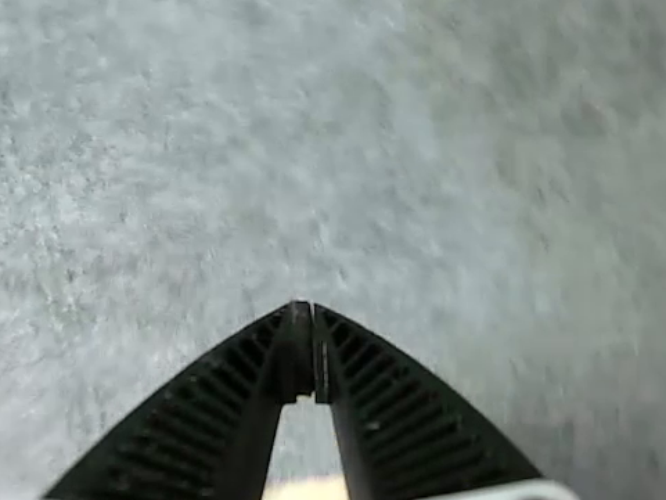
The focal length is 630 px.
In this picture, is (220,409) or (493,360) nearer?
(220,409)

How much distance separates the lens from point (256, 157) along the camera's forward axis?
219mm

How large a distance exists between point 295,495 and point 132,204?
12.3cm

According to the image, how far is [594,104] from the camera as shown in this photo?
21.0cm

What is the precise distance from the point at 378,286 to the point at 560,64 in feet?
0.32

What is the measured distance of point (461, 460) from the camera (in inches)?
3.43

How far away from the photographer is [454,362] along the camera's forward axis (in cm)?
23.0

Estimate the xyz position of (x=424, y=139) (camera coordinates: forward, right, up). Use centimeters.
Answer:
(21.5, 3.1, 3.8)

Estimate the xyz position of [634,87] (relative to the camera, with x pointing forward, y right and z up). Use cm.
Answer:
(20.9, 10.1, 5.4)

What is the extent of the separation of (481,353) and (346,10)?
0.13m

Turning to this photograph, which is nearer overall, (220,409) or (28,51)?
(220,409)

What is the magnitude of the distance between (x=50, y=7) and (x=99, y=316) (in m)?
0.11

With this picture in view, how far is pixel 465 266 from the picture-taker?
0.730ft

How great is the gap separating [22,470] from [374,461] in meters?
0.21

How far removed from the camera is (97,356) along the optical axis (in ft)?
0.78

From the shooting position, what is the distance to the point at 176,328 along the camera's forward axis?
0.762 ft

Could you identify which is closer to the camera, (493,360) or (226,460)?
(226,460)

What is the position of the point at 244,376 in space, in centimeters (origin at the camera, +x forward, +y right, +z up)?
(11.2, -1.6, -2.2)

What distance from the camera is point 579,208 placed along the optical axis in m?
0.22

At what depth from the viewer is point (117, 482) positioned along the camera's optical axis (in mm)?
84

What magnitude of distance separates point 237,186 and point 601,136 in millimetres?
126
